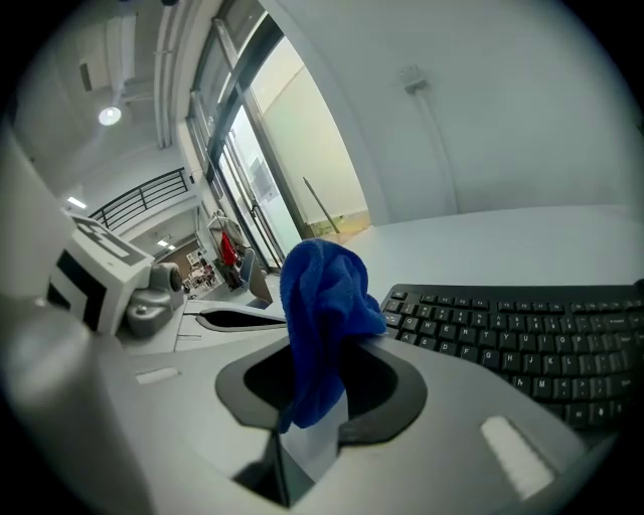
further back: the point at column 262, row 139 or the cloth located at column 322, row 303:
The point at column 262, row 139.
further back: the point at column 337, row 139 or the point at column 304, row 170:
The point at column 304, row 170.
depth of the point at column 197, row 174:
2775 mm.
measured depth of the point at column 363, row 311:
87 mm.
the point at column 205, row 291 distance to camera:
3990 mm.
